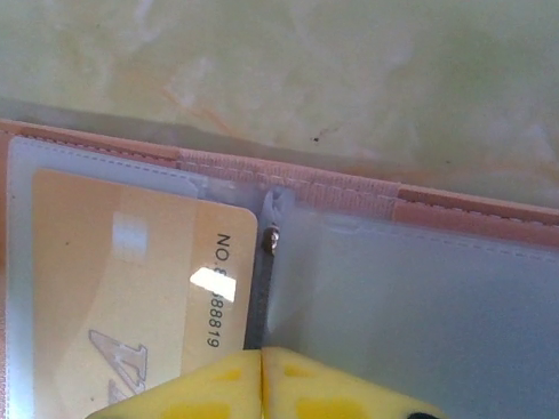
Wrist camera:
In the actual world, pixel 418,196 is how far from the card holder at pixel 170,166? Answer in inches. 2.0in
In the actual world, the tan-gold credit card at pixel 113,297 is how far from pixel 362,31? Answer in inches. 3.2in
In the actual world, pixel 93,340 is how far from pixel 64,203? Answer in inches. 1.4in
In the actual world, pixel 257,131 is how far from pixel 141,355? Answer in inches. 2.4in
So how far away from us is the card holder at pixel 170,166 in this picture? Answer in inches. 3.8in
Estimate the distance from the camera to pixel 141,355. Answer in inches. 4.2in
Where along the depth axis is the tan-gold credit card at pixel 113,297, counting from the camera? Answer in inches. 4.2in
